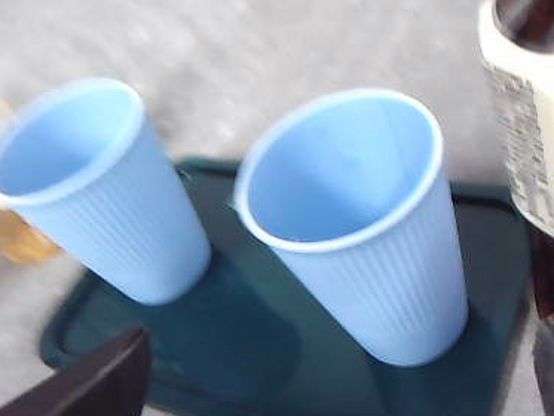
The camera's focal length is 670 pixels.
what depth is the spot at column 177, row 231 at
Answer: 367 millimetres.
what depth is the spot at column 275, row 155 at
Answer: 284 millimetres.
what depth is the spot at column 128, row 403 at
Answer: 114 millimetres.
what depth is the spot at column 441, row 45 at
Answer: 451 millimetres.
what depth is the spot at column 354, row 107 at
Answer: 279 millimetres.
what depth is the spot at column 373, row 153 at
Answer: 290 millimetres.
